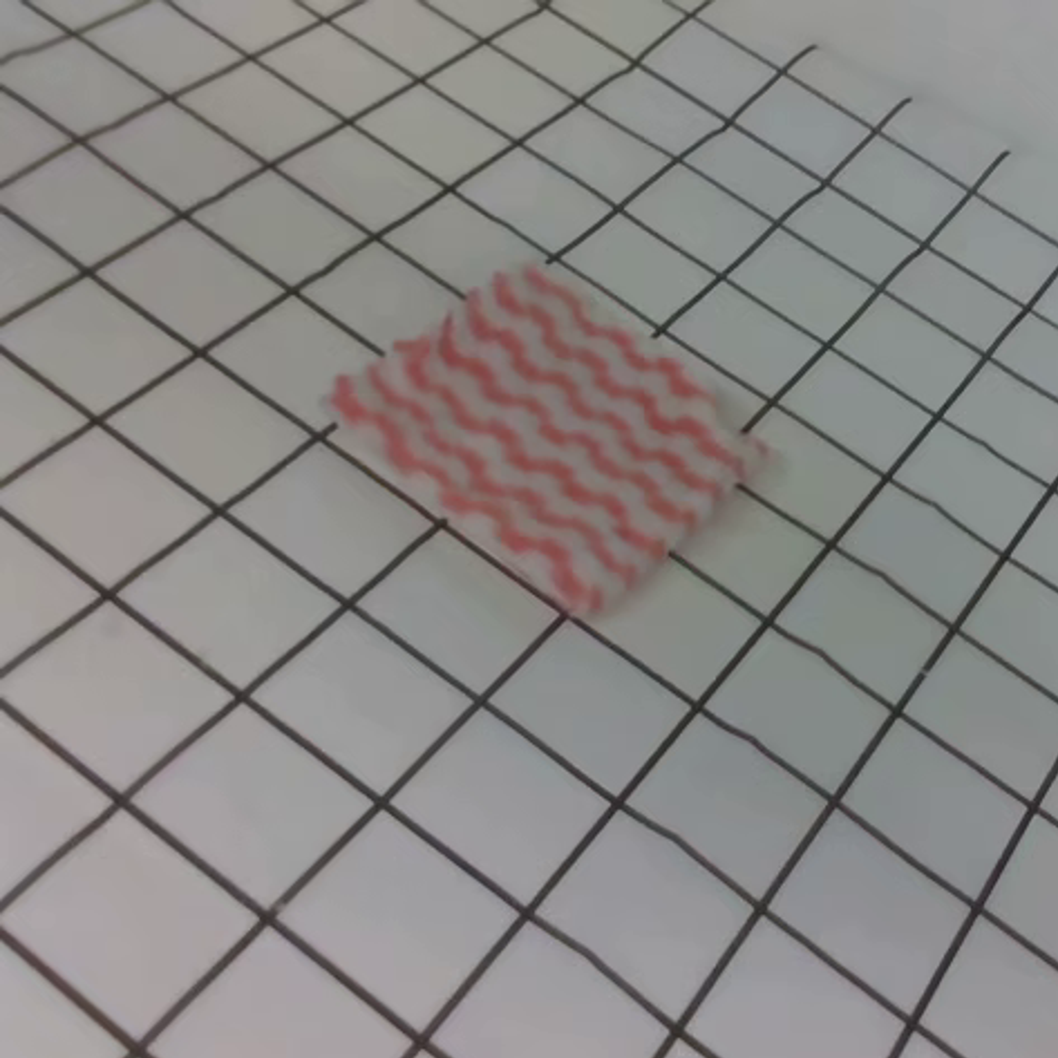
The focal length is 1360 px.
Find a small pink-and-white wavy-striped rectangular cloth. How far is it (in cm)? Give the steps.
Position in the image: (549, 432)
Edges: (434, 327), (676, 546)
Span in pixels = √((676 - 434)² + (546 - 327)²) = 326 px
Real span ≈ 10.6 cm
Depth = focal length · real span / span in pixels = 1360 · 10.6 / 326 = 44.2 cm
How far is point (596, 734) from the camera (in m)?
0.37
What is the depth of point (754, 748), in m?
0.38
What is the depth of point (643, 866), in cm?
35.1
